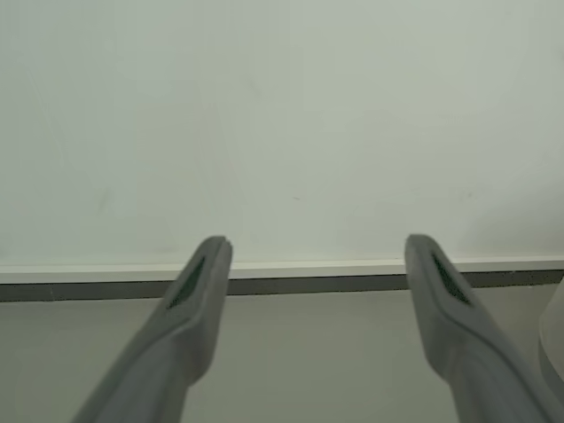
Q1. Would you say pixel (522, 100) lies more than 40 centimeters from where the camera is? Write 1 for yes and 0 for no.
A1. 1

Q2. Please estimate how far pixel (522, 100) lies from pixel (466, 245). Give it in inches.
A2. ~10.4 inches

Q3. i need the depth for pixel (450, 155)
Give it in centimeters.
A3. ~62.1 centimeters

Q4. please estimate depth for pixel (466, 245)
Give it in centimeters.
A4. ~73.6 centimeters

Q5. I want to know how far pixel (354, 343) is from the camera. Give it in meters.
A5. ~0.655 meters

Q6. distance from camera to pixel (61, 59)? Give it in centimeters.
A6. ~48.0 centimeters

